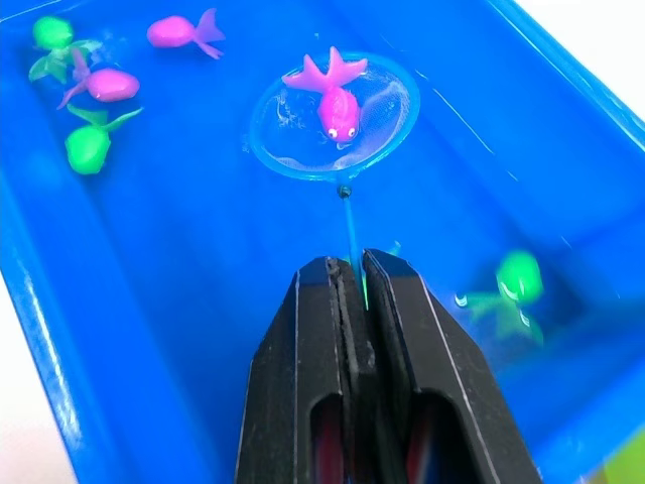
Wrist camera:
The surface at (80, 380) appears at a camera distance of 4 in.
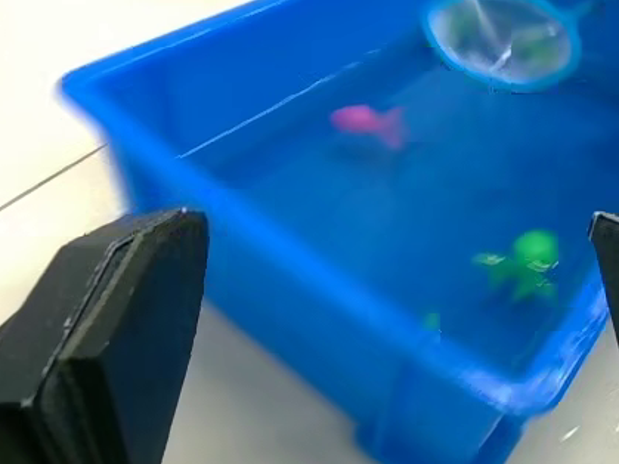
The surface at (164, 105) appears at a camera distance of 9 in.
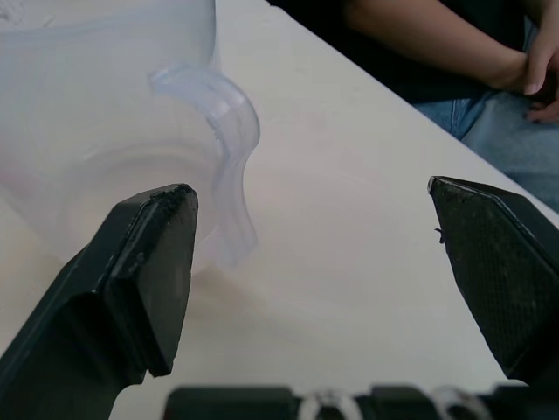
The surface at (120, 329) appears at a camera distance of 2 in.
